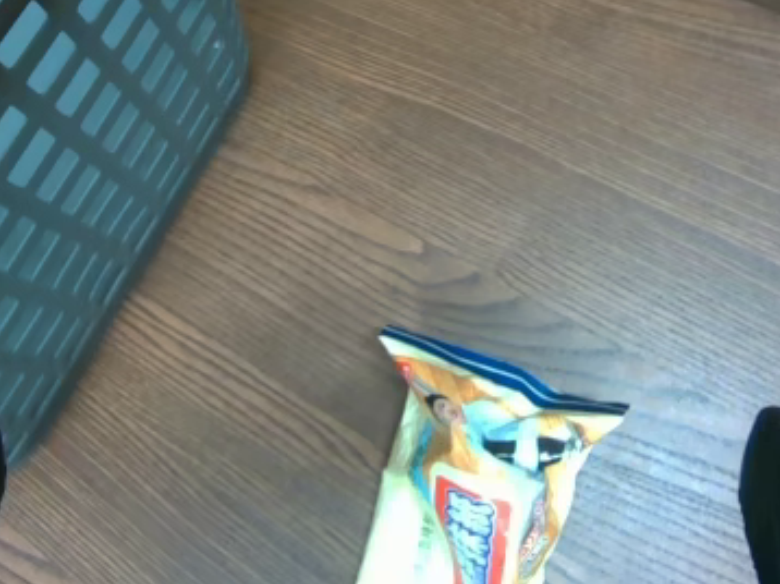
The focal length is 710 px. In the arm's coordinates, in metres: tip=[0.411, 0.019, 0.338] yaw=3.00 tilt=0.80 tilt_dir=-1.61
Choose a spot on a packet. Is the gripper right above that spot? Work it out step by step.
Packet: pixel (495, 436)
Where the gripper would land: (416, 448)
Offset right in the image ≈ 0.041 m
Offset up in the image ≈ 0.006 m
Image right, in the arm's axes = (cos(yaw), sin(yaw)) = (cos(3.00), sin(3.00)) = (-0.990, 0.141)
Image up, in the arm's axes = (-sin(yaw), cos(yaw)) = (-0.141, -0.990)
Move = offset right × image right + offset up × image up = 0.041 × (-0.990, 0.141) + 0.006 × (-0.141, -0.990) = (-0.041, 0.000) m
Goal = tip + move = (0.411, 0.019) + (-0.041, 0.000) = (0.370, 0.019) m
Length of the move = √((-0.041)² + 0.000²) = 0.041 m
Lined up (within 0.02 m)? 0.041 ≥ 0.02, so no
